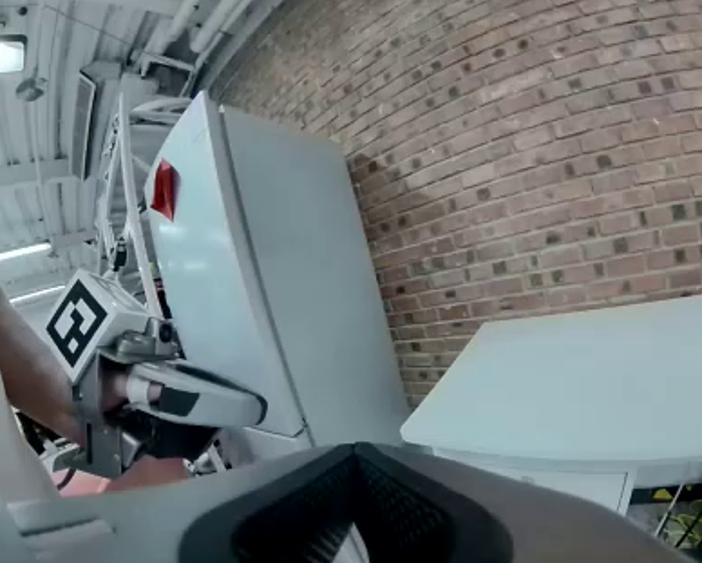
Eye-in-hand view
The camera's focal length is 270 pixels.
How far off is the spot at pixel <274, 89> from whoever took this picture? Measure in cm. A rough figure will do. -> 123 centimeters or so.
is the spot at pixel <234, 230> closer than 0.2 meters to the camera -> no
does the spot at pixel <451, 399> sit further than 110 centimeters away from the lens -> no
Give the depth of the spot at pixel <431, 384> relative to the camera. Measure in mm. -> The spot at pixel <431, 384> sits about 988 millimeters away.
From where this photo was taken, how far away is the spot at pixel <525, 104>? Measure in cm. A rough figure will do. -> 65 centimeters or so.
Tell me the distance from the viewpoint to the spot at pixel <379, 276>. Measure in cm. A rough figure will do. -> About 106 centimeters from the camera.
